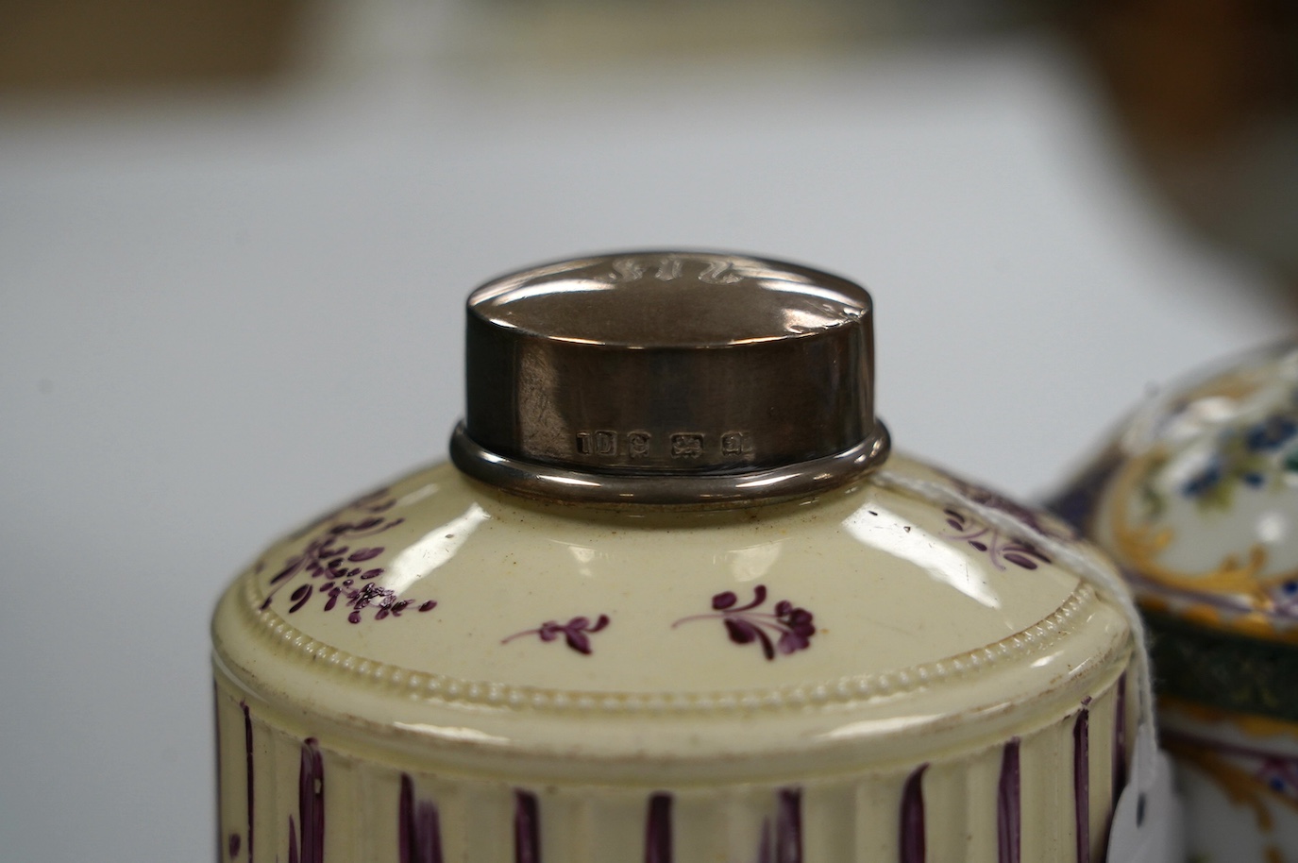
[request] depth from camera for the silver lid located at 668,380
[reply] The distance between the lens and the silver lid located at 668,380 is 0.206m.
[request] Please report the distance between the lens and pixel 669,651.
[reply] The range from the camera to pixel 669,651 is 0.196m.
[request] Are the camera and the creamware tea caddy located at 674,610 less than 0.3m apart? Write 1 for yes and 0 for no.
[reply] 1
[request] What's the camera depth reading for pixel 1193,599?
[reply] The camera depth at pixel 1193,599 is 0.247m.
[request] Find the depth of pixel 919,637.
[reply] Pixel 919,637 appears at a camera distance of 0.199m.
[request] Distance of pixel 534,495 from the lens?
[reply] In this image, the depth of pixel 534,495 is roughly 0.211m.
